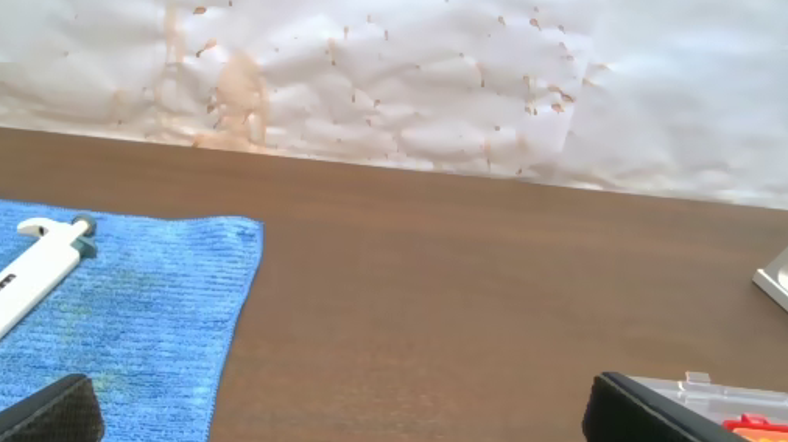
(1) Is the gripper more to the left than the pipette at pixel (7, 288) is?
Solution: No.
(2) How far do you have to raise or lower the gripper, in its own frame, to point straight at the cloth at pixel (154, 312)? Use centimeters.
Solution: 14.2 centimeters down.
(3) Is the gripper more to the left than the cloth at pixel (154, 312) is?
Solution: No.
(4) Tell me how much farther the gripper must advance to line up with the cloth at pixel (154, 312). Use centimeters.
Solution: ~20.8 centimeters.
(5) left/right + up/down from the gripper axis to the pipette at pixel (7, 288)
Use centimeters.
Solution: 22.4 centimeters to the left, then 11.3 centimeters down.
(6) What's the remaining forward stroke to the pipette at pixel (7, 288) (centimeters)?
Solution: ~18.8 centimeters.
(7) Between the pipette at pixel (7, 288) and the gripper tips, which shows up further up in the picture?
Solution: The pipette at pixel (7, 288).
